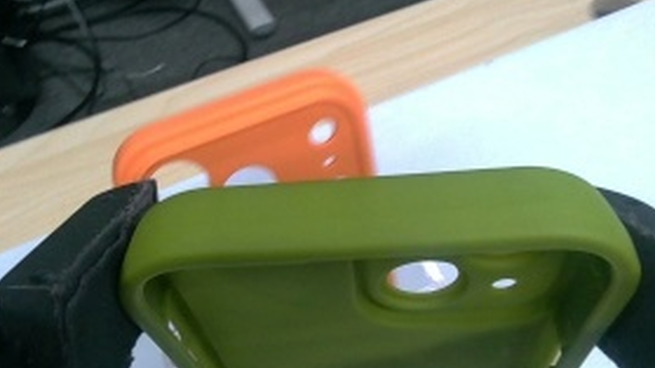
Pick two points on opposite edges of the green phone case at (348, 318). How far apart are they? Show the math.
Physical span ≈ 7.2 cm
Endpoints: (140, 325), (621, 309)
Span in pixels = √((621 − 140)² + (325 − 309)²) = 481 px
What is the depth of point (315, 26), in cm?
144.8
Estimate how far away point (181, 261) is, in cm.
7.0
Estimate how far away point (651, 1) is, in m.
0.383
